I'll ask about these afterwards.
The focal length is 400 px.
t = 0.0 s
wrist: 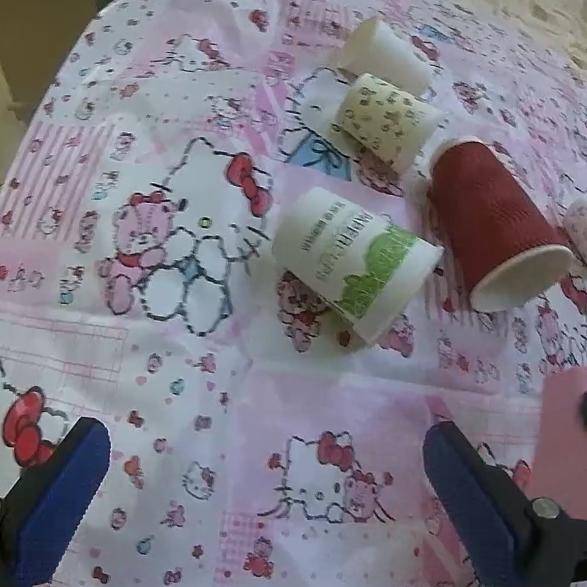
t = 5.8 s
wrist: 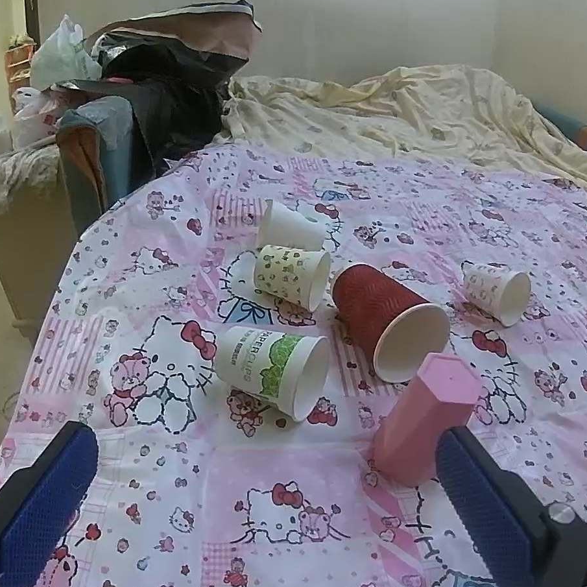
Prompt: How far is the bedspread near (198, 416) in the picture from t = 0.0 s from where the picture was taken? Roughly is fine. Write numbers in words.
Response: Twenty centimetres

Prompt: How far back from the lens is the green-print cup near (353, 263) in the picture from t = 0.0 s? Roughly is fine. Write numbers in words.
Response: Twenty centimetres

